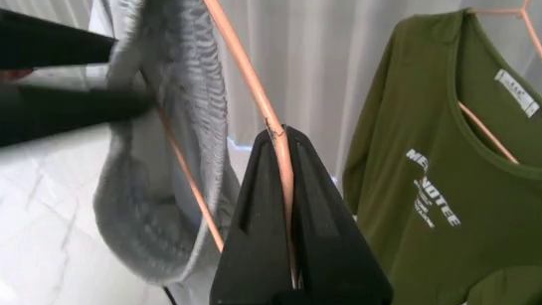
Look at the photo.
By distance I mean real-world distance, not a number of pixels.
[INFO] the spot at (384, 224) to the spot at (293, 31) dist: 78.9 centimetres
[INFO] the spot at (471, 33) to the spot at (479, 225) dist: 24.8 centimetres
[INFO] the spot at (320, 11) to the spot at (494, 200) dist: 86.9 centimetres
